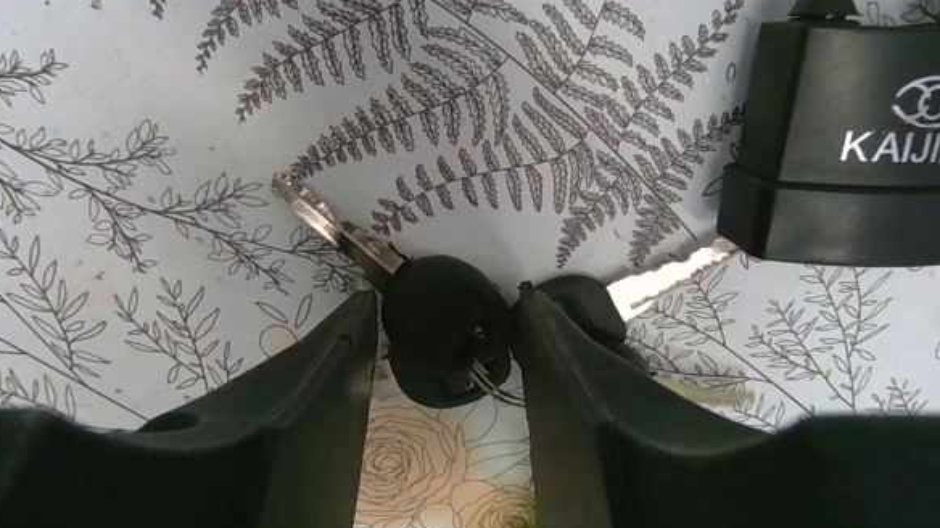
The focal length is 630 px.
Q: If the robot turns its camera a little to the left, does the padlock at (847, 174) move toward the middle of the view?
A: no
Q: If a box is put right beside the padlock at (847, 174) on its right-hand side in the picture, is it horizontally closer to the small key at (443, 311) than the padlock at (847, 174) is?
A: no
